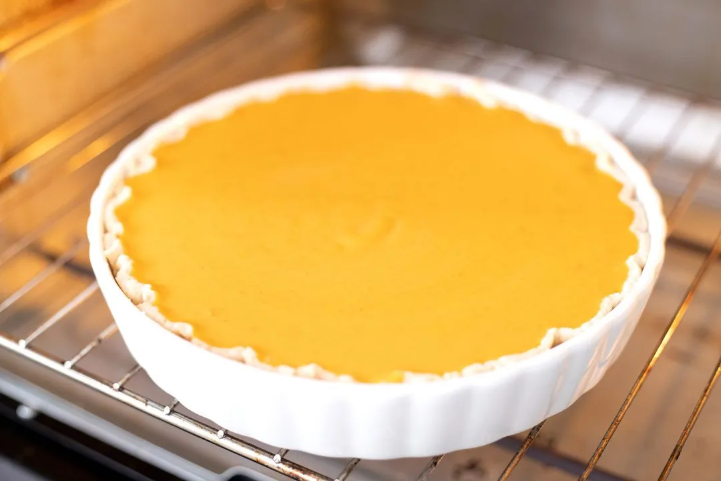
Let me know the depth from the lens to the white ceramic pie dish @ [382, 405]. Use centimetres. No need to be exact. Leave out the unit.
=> 51
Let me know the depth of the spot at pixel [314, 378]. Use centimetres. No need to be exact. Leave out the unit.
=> 52
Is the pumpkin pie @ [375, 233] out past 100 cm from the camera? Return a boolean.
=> False
